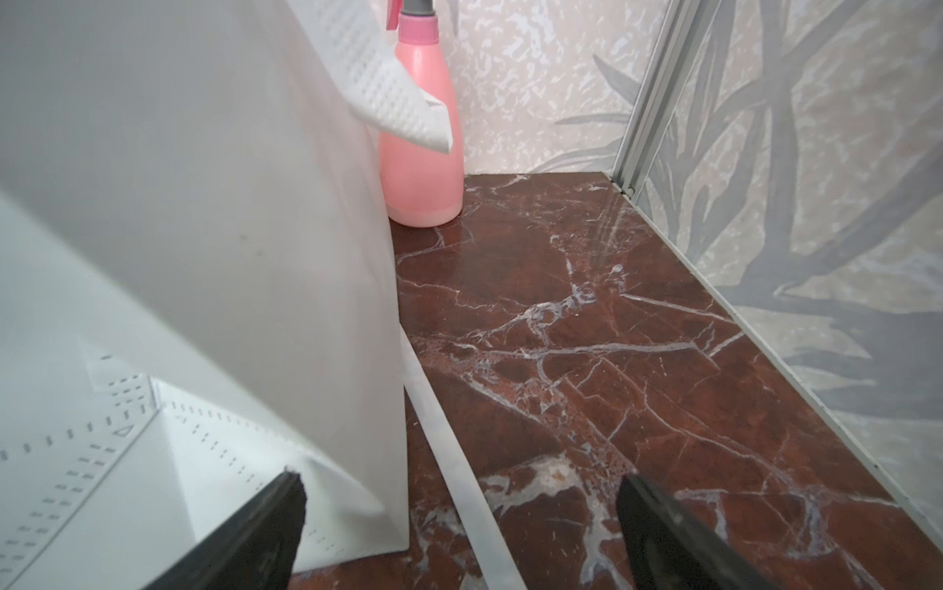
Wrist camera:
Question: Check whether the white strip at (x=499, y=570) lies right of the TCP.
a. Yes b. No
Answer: a

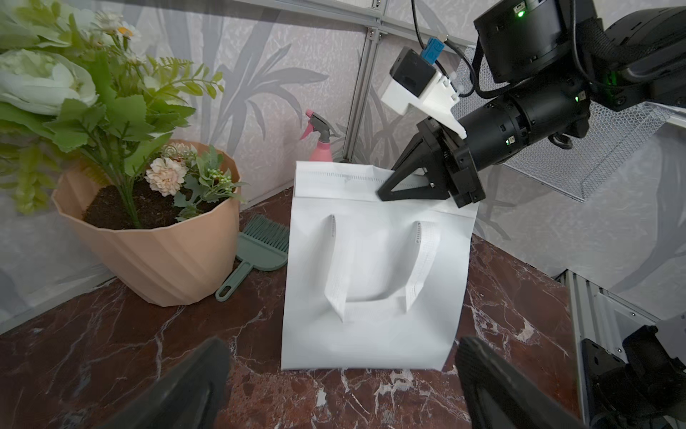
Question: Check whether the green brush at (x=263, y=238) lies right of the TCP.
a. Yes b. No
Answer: b

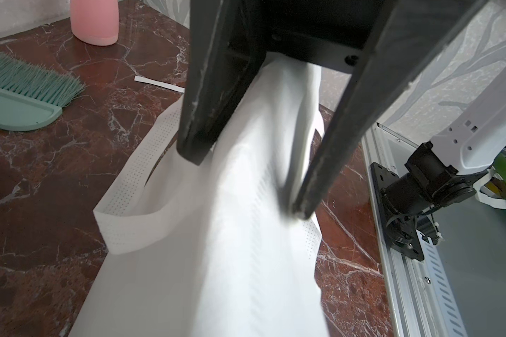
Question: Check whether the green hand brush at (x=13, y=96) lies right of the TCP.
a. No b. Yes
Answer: a

